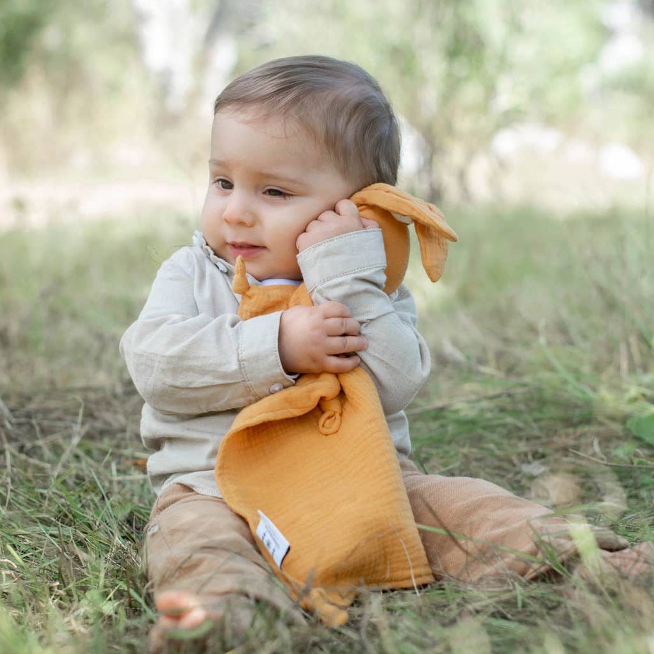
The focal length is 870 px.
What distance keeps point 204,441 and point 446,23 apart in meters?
5.58

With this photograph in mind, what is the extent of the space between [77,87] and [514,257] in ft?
33.2

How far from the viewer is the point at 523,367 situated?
281 centimetres

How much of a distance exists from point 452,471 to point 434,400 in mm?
494

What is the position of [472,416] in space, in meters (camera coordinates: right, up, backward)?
(0.40, -0.25, -2.42)

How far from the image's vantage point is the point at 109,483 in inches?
83.5

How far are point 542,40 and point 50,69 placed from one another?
378 inches

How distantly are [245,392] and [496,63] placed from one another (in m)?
5.60

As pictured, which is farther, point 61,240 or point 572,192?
point 572,192

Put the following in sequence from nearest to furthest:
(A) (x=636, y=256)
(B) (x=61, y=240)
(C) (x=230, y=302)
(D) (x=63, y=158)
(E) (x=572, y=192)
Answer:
(C) (x=230, y=302)
(A) (x=636, y=256)
(B) (x=61, y=240)
(E) (x=572, y=192)
(D) (x=63, y=158)

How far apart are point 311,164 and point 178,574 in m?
0.78

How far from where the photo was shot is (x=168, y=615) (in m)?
1.31

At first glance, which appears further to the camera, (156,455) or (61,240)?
(61,240)

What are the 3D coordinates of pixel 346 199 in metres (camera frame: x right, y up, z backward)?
(0.04, 0.25, -1.71)

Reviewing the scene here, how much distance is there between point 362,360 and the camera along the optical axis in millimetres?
1664

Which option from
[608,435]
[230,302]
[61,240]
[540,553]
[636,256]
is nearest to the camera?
[540,553]

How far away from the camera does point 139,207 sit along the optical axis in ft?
21.2

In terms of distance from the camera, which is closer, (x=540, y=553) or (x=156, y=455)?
(x=540, y=553)

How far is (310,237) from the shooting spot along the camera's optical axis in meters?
1.65

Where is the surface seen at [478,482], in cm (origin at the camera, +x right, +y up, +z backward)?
(31, -31, -177)

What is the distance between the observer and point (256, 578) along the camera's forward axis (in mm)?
1434

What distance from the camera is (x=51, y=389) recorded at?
2666 millimetres

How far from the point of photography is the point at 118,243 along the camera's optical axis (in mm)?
4760
